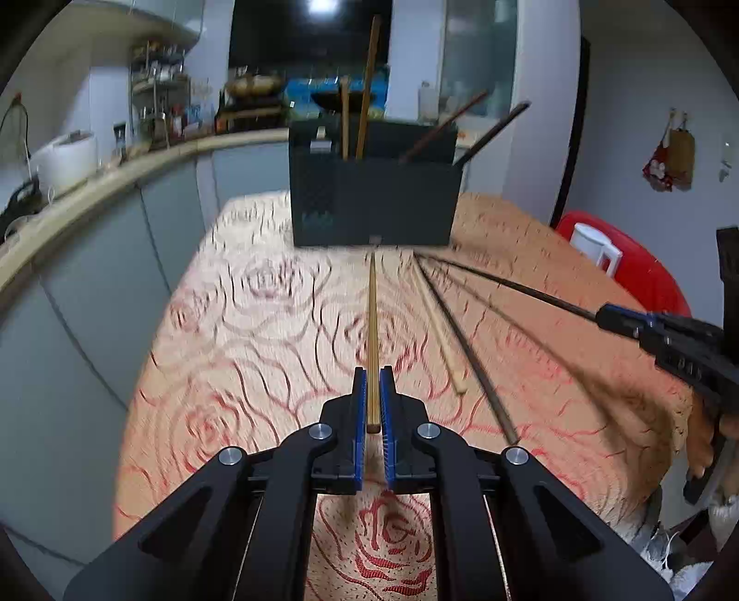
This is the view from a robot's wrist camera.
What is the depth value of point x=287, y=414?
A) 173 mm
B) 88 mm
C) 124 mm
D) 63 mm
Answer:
A
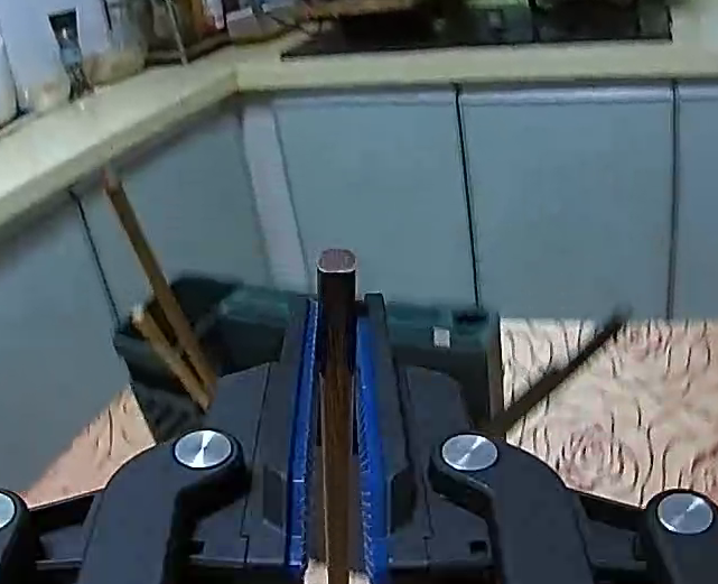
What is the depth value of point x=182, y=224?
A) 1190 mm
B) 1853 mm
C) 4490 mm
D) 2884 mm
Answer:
A
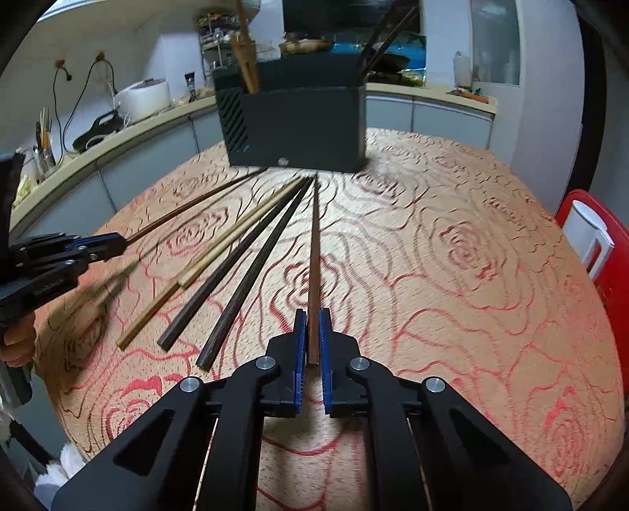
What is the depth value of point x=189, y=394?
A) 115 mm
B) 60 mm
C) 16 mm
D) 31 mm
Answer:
B
